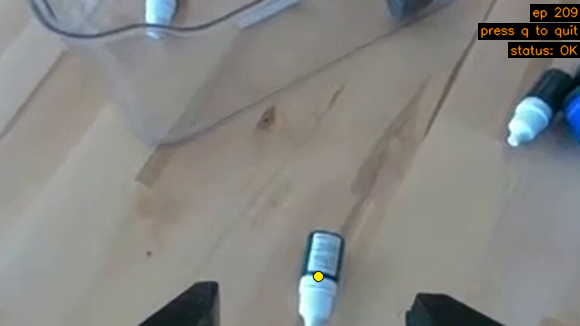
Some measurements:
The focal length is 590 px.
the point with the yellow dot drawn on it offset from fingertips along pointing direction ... 15.2 cm
